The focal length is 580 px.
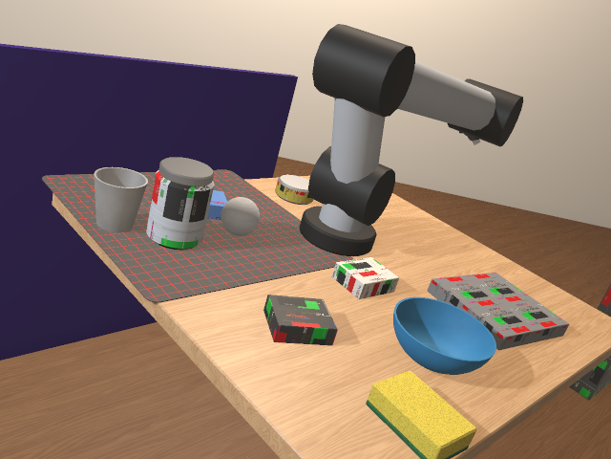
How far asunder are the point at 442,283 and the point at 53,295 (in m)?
0.985

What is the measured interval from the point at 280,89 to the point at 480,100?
0.674m

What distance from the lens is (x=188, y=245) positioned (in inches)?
35.55

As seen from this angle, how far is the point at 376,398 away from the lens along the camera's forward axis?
26.60 inches

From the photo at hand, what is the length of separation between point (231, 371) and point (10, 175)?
828 mm

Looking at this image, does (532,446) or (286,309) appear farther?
(532,446)

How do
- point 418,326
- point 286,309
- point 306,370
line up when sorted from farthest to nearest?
point 418,326 → point 286,309 → point 306,370

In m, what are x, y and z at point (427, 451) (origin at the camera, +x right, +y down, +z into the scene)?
(0.131, 0.239, 0.624)

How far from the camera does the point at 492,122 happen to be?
1179 mm

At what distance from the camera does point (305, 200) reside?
120.9cm

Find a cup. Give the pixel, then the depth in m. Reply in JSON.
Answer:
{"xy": [117, 200], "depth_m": 0.871}

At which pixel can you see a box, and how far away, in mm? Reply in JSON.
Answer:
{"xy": [299, 320], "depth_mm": 765}

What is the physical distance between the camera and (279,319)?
2.476ft

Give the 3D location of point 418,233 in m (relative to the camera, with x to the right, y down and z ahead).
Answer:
(0.243, 0.009, 1.242)

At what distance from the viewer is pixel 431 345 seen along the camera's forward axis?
84.0cm

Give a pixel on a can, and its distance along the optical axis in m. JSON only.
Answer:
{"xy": [293, 189], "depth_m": 1.194}

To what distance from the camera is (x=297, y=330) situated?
75.4cm

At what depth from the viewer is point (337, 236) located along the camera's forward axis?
3.364ft

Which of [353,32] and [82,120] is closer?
[353,32]

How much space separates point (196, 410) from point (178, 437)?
0.333ft
